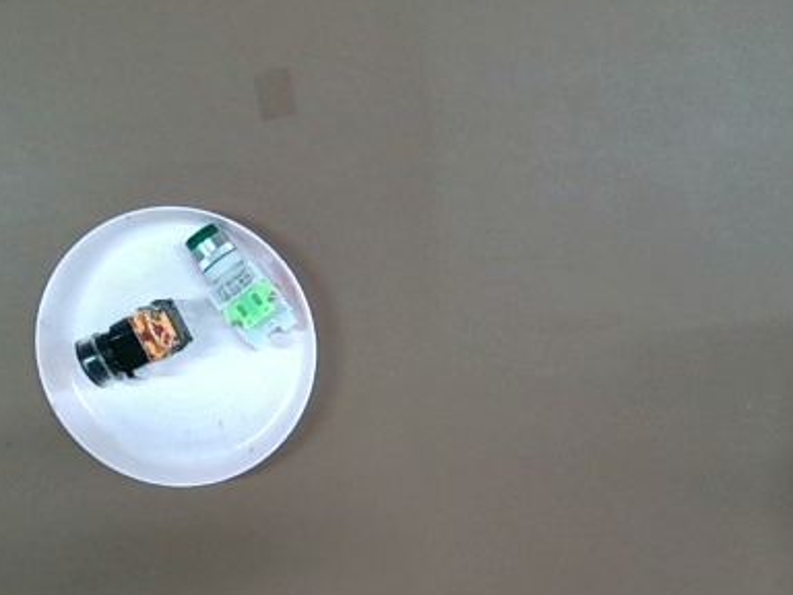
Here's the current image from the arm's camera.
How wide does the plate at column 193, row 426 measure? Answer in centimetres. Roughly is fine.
About 19 centimeters
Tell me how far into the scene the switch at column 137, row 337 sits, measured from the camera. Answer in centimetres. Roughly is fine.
About 51 centimeters
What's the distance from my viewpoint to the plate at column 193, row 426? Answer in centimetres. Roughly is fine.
About 55 centimeters
